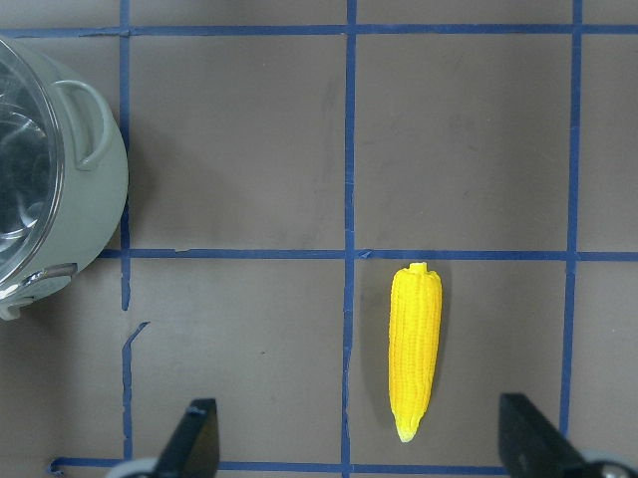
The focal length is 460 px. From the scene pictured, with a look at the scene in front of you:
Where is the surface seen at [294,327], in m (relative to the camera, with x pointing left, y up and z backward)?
(0.028, -0.094, -0.505)

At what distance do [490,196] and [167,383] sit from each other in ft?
1.333

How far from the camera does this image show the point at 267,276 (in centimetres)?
50.3

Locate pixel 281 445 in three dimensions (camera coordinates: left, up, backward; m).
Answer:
(0.043, -0.227, -0.512)

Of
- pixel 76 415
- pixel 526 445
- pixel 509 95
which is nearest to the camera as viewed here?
pixel 526 445

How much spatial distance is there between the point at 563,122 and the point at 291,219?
0.304 m

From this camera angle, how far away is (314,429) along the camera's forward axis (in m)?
0.510

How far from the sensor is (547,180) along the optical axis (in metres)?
0.490

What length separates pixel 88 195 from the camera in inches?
15.71

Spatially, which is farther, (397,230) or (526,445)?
(397,230)

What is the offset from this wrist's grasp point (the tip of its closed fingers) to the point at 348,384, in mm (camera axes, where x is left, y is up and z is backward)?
(-19, -100, -346)

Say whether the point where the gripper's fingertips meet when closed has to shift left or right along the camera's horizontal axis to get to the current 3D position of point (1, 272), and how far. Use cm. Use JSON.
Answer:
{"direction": "left", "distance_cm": 26.9}

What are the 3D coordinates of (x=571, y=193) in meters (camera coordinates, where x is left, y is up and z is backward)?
(-0.266, 0.050, -0.490)

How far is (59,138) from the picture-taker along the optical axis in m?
0.367

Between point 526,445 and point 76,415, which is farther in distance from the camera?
point 76,415

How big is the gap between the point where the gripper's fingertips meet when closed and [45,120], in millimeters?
344

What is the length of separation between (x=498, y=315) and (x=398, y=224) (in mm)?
146

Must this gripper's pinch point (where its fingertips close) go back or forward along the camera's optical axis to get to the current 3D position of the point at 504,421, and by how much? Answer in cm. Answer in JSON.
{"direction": "back", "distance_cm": 2.0}

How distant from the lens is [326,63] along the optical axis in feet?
1.603

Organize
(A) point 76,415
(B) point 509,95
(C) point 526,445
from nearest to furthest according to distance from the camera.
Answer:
(C) point 526,445
(B) point 509,95
(A) point 76,415

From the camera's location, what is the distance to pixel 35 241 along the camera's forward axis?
1.218 feet

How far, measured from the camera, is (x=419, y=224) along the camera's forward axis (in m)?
0.496

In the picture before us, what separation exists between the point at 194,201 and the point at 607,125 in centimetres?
44.5

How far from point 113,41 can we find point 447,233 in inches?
16.22

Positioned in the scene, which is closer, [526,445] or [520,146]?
[526,445]

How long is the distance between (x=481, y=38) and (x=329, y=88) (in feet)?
0.548

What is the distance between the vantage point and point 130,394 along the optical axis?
0.514m
